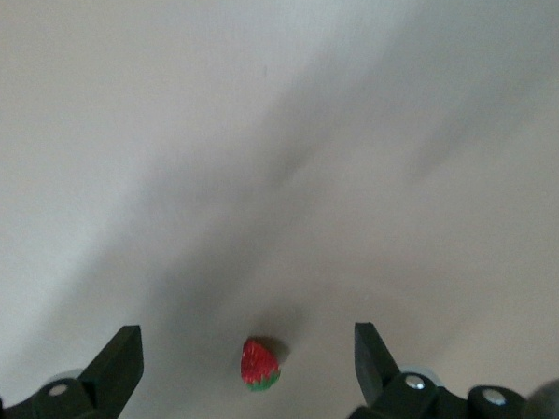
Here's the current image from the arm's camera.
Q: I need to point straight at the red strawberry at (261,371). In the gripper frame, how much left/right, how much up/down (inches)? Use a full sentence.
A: The in-plane displacement from the gripper axis to the red strawberry at (261,371) amounts to 0.1 inches to the right and 3.6 inches down.
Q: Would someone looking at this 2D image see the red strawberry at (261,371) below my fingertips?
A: Yes.
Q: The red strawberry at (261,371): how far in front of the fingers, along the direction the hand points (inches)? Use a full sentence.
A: The along-axis distance from the fingertips to the red strawberry at (261,371) works out to 4.3 inches.
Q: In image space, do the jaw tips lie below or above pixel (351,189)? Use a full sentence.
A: The jaw tips appear below pixel (351,189) in the photo.
